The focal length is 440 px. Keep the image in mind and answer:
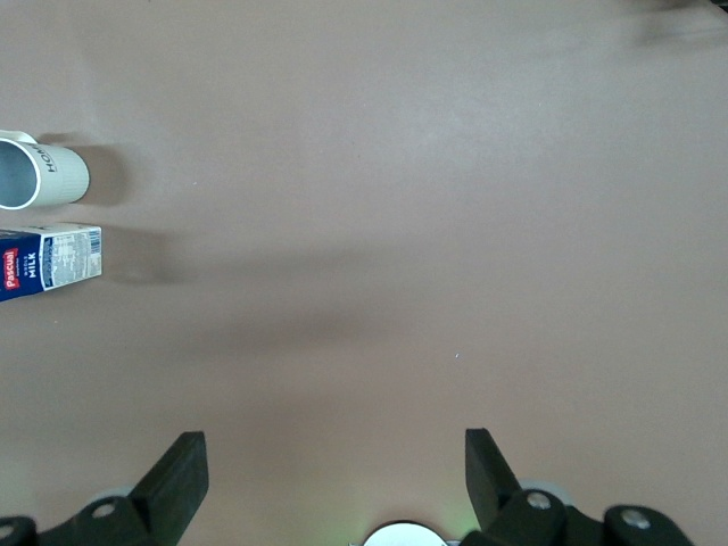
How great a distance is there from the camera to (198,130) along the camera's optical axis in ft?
1.94

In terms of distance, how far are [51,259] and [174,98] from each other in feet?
0.85

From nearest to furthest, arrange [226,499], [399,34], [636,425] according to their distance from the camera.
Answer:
[399,34], [636,425], [226,499]

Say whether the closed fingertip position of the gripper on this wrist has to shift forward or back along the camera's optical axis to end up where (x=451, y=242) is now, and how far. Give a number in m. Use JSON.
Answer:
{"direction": "forward", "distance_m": 0.439}

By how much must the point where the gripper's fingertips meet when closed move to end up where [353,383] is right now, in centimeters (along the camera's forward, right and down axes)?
(49.5, -1.0, 10.3)

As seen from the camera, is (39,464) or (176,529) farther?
(39,464)

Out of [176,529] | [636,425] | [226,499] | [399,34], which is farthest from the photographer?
[226,499]

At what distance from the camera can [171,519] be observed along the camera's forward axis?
12.1 centimetres

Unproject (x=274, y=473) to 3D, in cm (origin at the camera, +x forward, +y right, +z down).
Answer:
(70.3, -14.8, 31.9)

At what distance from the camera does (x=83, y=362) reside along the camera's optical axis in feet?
2.23

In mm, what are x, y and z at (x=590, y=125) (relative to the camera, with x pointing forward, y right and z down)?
(558, 286, -191)

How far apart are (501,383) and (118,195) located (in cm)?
61.2

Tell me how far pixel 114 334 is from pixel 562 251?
66.6 centimetres

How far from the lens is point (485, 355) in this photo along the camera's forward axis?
636mm

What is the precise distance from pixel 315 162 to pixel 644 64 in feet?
1.41

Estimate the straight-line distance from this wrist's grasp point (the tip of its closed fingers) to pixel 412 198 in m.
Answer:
0.47

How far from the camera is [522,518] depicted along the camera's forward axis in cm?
9.8

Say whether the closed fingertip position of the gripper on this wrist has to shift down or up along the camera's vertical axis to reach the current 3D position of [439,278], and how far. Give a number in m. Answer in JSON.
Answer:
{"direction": "up", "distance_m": 0.055}

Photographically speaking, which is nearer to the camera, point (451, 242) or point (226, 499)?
point (451, 242)

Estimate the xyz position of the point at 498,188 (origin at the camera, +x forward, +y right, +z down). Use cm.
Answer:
(58.3, 17.5, -11.5)

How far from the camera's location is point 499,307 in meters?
0.62

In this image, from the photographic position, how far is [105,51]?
0.58 metres

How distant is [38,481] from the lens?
73.6 centimetres

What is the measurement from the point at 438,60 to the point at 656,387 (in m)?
0.55

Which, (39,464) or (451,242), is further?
(39,464)

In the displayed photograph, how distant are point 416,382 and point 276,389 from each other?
212 millimetres

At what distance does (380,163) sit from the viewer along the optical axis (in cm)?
58.6
